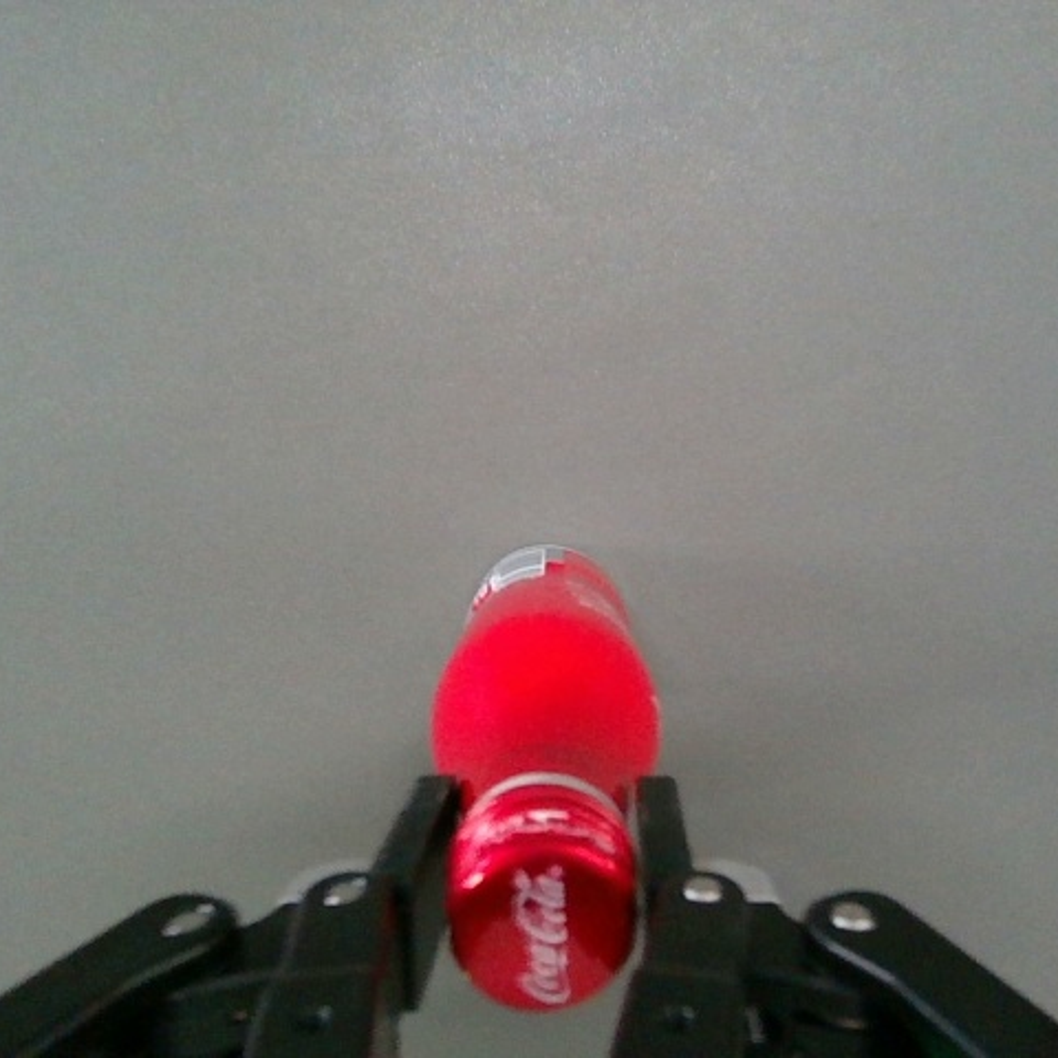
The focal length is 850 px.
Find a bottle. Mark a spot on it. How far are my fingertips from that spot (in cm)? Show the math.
Where the fingertips would meet: pixel (536, 822), depth ≈ 15.5 cm
Bottle: pixel (547, 704), depth ≈ 16.0 cm
Ahead = object depth - fingertip depth = 16.0 - 15.5 = 0.5 cm
Right of the fingertips ≈ 0.2 cm
Down from the fingertips ≈ -2.0 cm
Distance = √(ahead² + right² + down²) = √(0.5² + 0.2² + (-2.0)²) = 2.1 cm
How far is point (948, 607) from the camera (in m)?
0.303
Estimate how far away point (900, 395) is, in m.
0.294
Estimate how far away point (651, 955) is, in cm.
9.3
